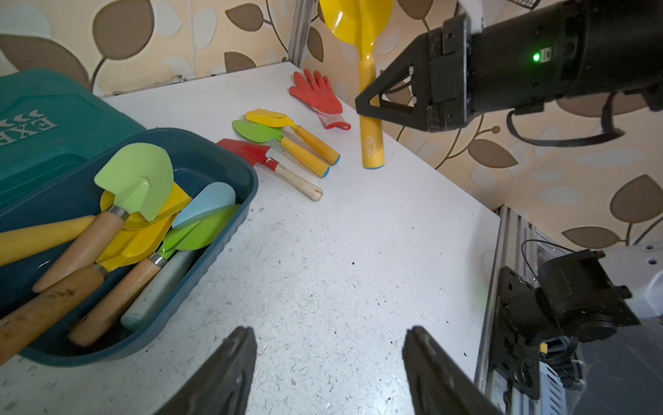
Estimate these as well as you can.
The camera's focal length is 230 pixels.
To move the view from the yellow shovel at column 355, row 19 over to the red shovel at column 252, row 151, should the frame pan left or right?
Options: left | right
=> left
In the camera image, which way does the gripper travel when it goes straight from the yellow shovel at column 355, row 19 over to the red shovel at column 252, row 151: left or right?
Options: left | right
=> left
